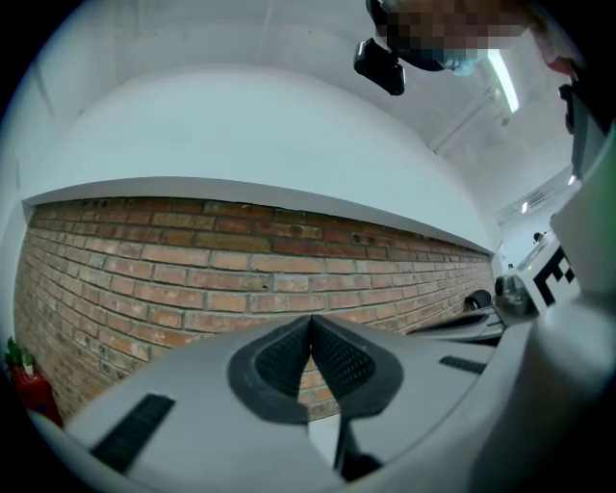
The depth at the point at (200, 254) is 14.2 inches.
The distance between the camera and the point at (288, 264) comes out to 17.0 inches.
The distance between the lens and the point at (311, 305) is 16.2 inches.
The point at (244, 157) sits 13.6 inches from the camera.
